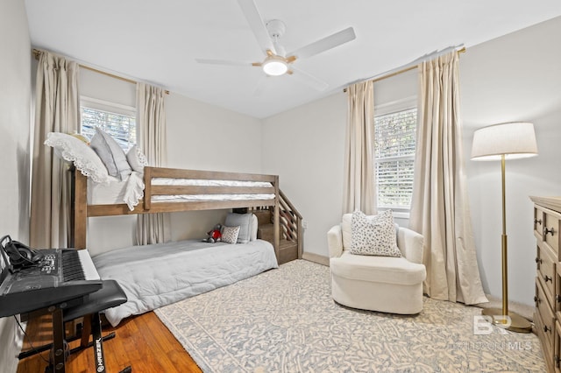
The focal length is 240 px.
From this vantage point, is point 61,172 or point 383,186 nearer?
point 61,172

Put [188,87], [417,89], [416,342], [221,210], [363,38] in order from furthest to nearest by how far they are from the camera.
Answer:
[221,210]
[188,87]
[417,89]
[363,38]
[416,342]

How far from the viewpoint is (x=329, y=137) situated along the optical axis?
3611mm

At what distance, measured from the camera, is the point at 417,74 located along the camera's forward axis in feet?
9.02

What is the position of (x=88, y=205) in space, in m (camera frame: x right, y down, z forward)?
(-1.66, 0.16, 2.06)

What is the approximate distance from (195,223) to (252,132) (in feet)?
6.64

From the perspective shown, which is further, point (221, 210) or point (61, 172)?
point (221, 210)

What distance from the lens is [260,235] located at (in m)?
3.54

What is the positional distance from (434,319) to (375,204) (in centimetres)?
134

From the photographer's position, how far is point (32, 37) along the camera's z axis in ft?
7.27

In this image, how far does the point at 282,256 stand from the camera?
362 centimetres

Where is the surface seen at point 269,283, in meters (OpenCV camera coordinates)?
(-0.13, 1.15, 2.82)

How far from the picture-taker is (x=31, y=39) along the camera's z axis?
2.26 metres

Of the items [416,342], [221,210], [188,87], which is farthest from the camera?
[221,210]

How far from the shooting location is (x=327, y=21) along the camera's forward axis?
203 cm

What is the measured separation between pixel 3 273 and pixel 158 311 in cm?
133

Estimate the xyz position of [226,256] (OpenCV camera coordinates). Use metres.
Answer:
(-0.64, 0.83, 2.83)

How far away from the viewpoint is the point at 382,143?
10.3 ft

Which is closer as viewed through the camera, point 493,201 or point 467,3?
point 467,3

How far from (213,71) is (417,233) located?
2.98 metres

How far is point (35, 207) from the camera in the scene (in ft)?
7.63

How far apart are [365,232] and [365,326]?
892 mm

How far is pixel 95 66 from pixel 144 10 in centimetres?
133
